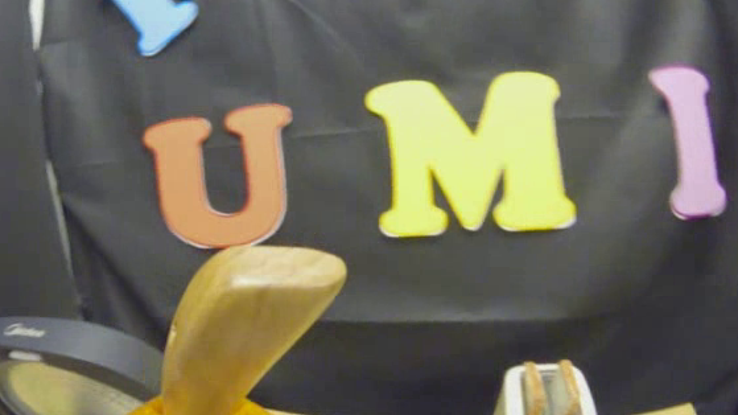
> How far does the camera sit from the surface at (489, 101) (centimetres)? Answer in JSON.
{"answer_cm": 74.0}
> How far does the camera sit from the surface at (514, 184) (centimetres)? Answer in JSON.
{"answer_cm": 73.8}
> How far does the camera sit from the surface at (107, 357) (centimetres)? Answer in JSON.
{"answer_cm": 21.4}
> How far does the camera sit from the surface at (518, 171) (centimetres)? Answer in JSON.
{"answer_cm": 73.8}
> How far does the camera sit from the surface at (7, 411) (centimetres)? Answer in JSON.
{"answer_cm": 23.1}
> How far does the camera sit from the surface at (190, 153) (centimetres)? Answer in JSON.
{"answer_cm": 76.8}
